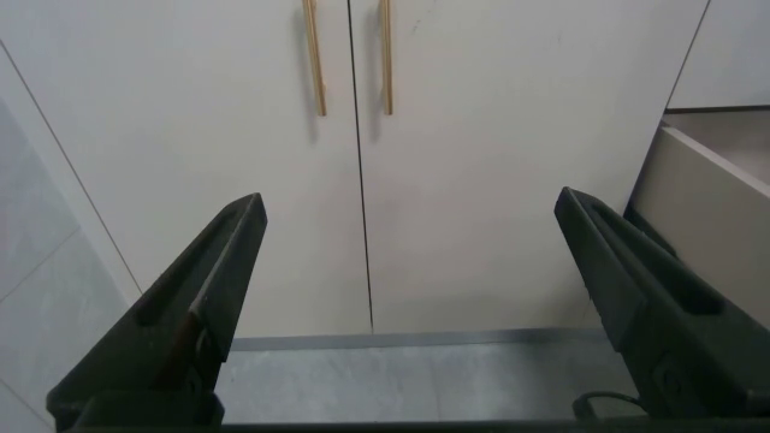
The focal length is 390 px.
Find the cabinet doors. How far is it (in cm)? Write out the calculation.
Position in the image: (505, 179)
Edges: (363, 165), (640, 165)
Apparent size = 640 - 363 = 277 px
True size: about 39.9 cm
Distance = focal length * true size / apparent size = 390 * 39.9 / 277 = 56.2 cm
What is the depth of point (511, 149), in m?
0.544
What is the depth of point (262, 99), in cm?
49.3
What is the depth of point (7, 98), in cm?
48.8
